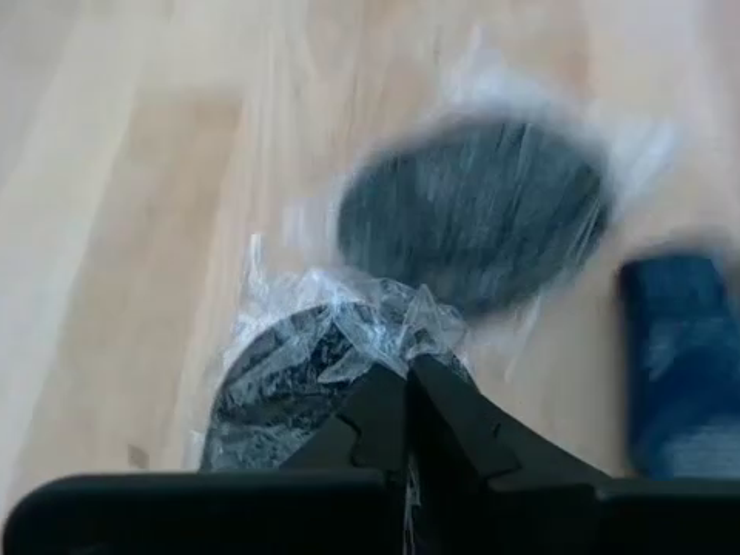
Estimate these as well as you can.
How much extra distance from the camera does pixel (x=301, y=236) have compared with pixel (x=359, y=418), in centimeters? Answer in JSON.
Answer: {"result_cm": 10.4}
need distance pixel (x=703, y=241) to pixel (x=480, y=228)
Give it in centimeters. Answer in JSON.
Answer: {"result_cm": 7.4}
At what distance from the camera does pixel (x=561, y=329) appear, in centimeters? Answer in JSON.
Answer: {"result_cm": 15.7}
Which has the lower depth value, pixel (x=574, y=67) or pixel (x=480, y=228)? Answer in JSON.
Answer: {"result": "pixel (x=480, y=228)"}
How far is pixel (x=586, y=295) from where the picture was taken, in centimeters? Answer in JSON.
Answer: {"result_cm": 16.1}
distance from pixel (x=301, y=236) to pixel (x=586, y=295), in centimeters? Answer in JSON.
Answer: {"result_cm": 9.7}
What is the depth value of pixel (x=703, y=241), in centimeters? Answer in JSON.
Answer: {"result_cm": 16.6}
